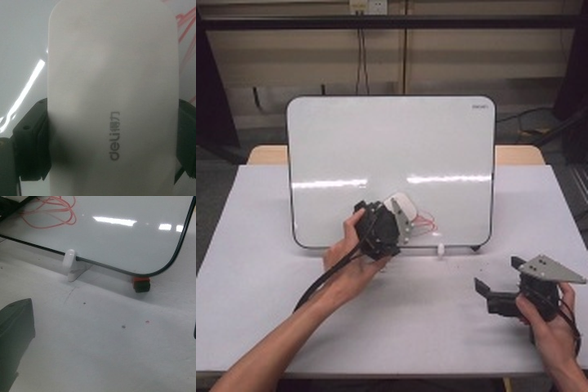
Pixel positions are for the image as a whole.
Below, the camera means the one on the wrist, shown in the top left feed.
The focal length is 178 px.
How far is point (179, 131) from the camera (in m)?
0.081
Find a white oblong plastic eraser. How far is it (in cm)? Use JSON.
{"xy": [112, 98], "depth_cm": 8.1}
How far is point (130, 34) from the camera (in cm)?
8.0
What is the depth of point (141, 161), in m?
0.082
